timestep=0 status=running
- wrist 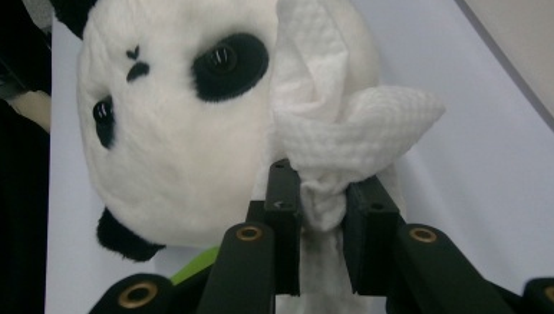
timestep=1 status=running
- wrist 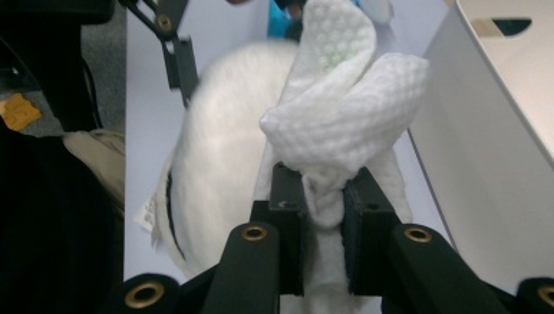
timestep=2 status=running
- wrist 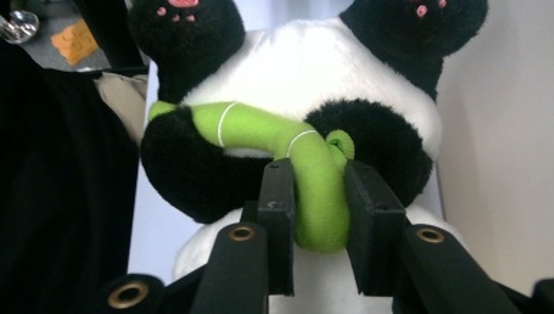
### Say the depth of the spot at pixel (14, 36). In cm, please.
112.6 cm

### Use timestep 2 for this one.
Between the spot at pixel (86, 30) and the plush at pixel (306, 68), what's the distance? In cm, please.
131.2 cm

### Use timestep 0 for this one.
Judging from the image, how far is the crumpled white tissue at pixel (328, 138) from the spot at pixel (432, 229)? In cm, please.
3.5 cm

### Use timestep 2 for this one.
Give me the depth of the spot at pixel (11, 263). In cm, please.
24.7 cm

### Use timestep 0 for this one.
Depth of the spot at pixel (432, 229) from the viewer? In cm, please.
7.0 cm

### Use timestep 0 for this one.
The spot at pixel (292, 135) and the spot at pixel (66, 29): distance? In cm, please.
28.0 cm

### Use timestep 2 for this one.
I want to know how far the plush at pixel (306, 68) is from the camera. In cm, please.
14.8 cm

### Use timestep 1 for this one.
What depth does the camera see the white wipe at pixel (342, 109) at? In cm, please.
8.2 cm

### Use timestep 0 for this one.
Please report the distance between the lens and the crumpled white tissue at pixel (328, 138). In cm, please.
8.6 cm

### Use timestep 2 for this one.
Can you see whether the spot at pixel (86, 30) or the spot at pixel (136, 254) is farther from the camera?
the spot at pixel (86, 30)

